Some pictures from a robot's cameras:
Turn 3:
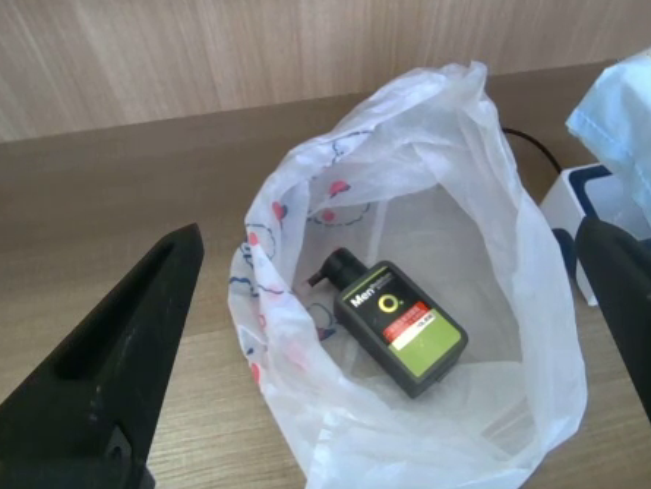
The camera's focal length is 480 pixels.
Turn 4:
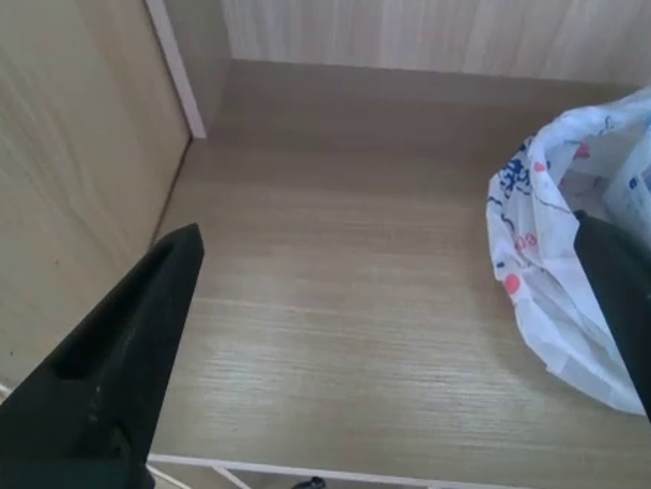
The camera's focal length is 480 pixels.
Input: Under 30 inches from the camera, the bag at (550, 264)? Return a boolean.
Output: True
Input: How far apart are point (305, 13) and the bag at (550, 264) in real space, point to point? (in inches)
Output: 14.4 inches.
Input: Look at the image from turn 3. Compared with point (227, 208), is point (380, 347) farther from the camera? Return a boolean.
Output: False
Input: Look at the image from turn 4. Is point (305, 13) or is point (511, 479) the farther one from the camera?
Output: Point (305, 13).
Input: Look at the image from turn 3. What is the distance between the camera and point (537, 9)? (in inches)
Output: 19.7 inches.
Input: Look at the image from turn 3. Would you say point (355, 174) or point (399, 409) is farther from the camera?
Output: Point (355, 174).
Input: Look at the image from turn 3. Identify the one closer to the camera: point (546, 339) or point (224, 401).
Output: Point (546, 339).
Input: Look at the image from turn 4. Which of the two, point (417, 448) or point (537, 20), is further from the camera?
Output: Point (537, 20).
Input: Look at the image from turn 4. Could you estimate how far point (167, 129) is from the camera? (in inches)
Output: 18.4 inches.
